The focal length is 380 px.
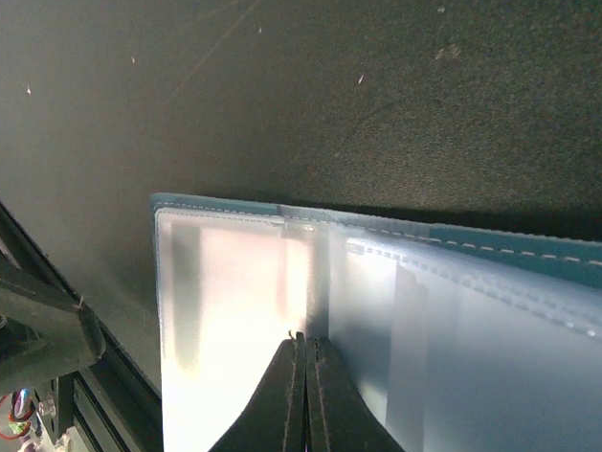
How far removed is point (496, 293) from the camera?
6.8 cm

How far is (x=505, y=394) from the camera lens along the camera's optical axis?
0.226 ft

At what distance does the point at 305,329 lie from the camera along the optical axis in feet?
0.330

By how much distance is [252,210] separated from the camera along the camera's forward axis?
0.363 ft

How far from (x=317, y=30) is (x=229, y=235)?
0.202 ft

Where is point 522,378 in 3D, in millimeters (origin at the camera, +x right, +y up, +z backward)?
(40, -27, -67)

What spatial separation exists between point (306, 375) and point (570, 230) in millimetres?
55

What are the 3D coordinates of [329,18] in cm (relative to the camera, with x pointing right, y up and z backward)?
(0.7, 4.9, -8.9)

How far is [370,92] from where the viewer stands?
0.084 m

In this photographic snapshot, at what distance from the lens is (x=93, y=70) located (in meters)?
0.181

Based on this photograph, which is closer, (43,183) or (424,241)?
(424,241)

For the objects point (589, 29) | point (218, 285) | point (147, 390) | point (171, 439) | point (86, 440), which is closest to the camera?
point (589, 29)

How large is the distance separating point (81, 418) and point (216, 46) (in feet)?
0.833

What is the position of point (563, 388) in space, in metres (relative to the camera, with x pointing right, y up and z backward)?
(0.044, -0.027, -0.063)

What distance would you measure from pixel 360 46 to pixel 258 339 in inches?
3.31

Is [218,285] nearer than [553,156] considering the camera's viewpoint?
No

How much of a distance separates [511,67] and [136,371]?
0.206 m

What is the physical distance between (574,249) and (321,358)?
0.051 m

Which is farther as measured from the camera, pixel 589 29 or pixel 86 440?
pixel 86 440

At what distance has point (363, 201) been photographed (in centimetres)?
8.7

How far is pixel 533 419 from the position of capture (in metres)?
0.066

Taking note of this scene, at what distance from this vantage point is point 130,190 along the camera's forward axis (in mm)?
167

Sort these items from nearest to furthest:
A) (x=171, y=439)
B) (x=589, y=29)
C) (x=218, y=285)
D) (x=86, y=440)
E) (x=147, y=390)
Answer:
(x=589, y=29)
(x=218, y=285)
(x=171, y=439)
(x=147, y=390)
(x=86, y=440)
